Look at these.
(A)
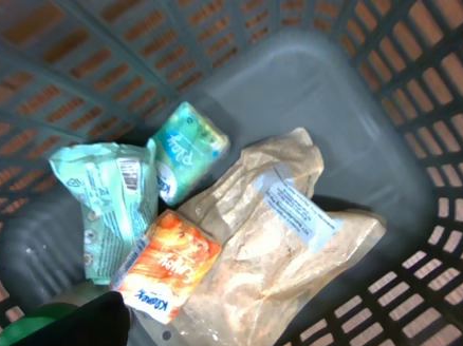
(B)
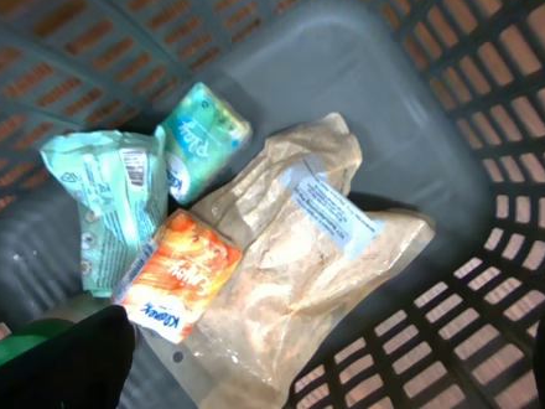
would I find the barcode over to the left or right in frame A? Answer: left
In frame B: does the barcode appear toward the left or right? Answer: left
